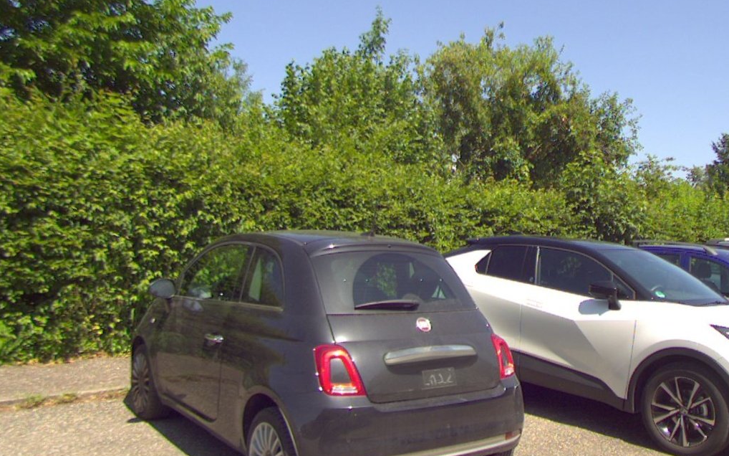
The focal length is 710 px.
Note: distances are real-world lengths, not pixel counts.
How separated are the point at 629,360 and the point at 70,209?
570 cm

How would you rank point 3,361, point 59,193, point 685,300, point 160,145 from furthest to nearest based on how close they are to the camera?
1. point 160,145
2. point 59,193
3. point 3,361
4. point 685,300

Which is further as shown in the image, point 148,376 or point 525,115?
point 525,115

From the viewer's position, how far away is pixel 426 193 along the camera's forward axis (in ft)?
33.6

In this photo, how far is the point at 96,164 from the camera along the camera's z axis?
789 centimetres

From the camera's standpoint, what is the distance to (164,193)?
8222mm

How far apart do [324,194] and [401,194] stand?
1415mm

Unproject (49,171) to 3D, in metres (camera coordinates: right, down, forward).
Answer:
(-3.20, -0.55, 7.61)

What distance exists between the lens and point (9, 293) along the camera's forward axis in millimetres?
7306

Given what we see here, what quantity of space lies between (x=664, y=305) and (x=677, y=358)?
0.41 metres

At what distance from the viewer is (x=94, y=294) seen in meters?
7.76

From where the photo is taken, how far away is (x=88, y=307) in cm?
784

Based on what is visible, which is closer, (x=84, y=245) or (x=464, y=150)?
(x=84, y=245)

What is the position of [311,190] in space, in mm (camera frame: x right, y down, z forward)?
(-665, -463, 9278)

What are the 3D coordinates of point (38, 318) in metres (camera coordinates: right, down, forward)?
(-3.24, 0.88, 7.39)

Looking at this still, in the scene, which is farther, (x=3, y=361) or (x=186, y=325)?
(x=3, y=361)

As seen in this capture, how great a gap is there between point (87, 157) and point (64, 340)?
6.34 ft

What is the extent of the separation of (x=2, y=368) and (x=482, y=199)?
7.12 meters

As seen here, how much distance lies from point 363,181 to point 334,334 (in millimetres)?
6153

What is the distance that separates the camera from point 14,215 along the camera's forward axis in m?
7.43

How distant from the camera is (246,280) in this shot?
4436 millimetres

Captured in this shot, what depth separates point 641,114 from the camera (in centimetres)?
2139

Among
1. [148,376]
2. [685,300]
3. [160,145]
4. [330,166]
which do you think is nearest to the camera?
[685,300]
